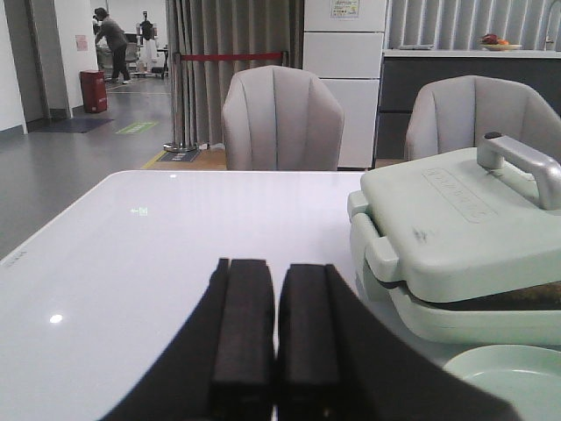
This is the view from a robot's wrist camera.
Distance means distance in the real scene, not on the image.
The spot at (443, 114) from the spot at (475, 159), distance? Reply in plain English.

~90.9 centimeters

Please report the distance between the lens and the spot at (475, 159). Reply in plain English.

Somewhere near 51.4 centimeters.

Please compute the straight-line distance between the spot at (272, 161) and the spot at (458, 355). Reply in plain English.

About 147.6 centimeters, straight-line.

does the spot at (443, 114) exceed 300 centimeters in distance from the camera

Nope.

Check the photo: how much farther is the spot at (236, 217) than the spot at (428, 266)? Reply in plain English.

Close to 32.8 centimeters.

